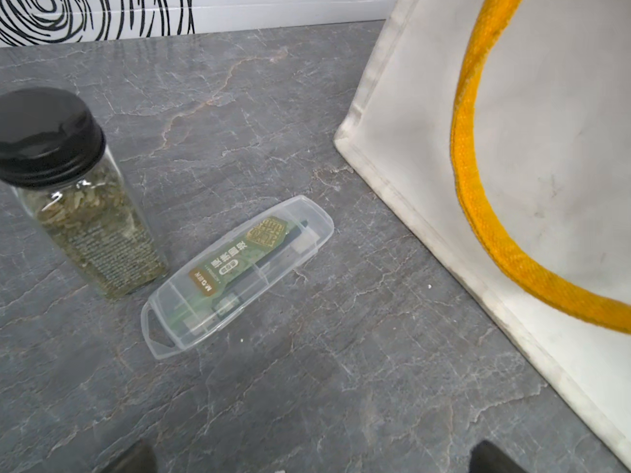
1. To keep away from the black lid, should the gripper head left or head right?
right
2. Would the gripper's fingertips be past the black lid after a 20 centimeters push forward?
yep
